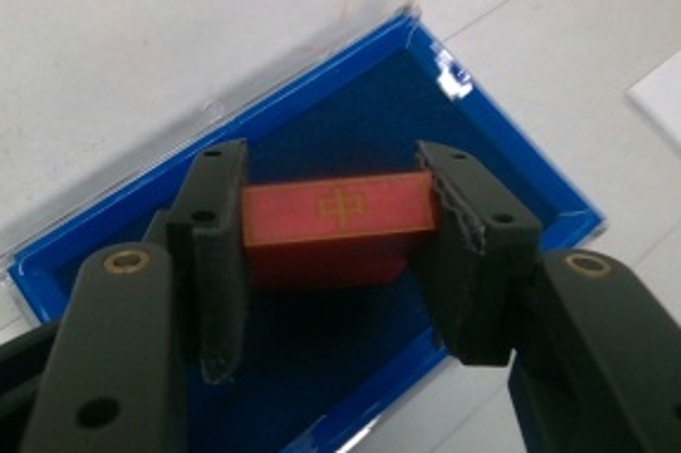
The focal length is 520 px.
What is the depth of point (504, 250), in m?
0.073
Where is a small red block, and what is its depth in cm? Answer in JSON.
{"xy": [331, 226], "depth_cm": 7.9}
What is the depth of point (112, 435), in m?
0.048
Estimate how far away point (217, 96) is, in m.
0.159
